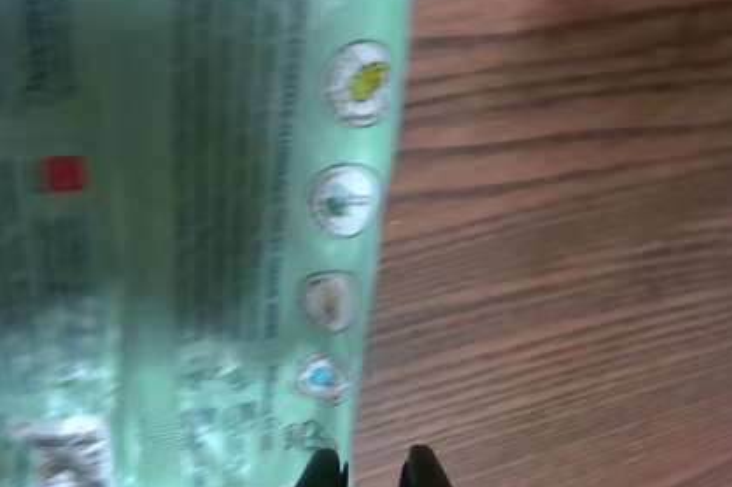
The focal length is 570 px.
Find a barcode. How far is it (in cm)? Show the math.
Position in the image: (69, 444)
Endpoints: (29, 474), (111, 465)
Size in pixels = √((111 - 29)² + (474 - 465)²) = 82 px
Physical size ≈ 1.5 cm
Depth = focal length · physical size / size in pixels = 570 · 1.5 / 82 = 10.4 cm
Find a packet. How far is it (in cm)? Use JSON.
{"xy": [142, 105], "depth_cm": 8.9}
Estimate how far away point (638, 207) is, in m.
0.143
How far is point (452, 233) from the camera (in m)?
0.131
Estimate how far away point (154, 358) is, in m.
0.105
